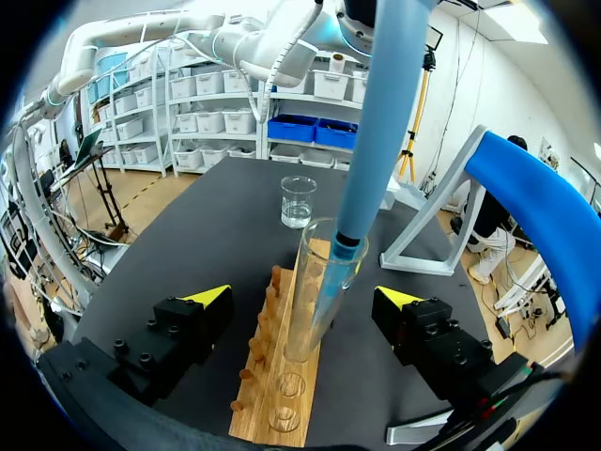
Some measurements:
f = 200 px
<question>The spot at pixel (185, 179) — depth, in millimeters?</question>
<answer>2024 millimeters</answer>
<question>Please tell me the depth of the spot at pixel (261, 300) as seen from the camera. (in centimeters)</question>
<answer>25.3 centimeters</answer>
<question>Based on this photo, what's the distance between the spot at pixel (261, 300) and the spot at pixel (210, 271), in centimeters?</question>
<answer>9.6 centimeters</answer>
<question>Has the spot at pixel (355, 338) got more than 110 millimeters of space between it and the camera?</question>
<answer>yep</answer>
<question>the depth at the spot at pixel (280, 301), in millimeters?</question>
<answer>239 millimeters</answer>
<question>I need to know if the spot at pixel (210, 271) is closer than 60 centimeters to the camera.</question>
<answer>yep</answer>
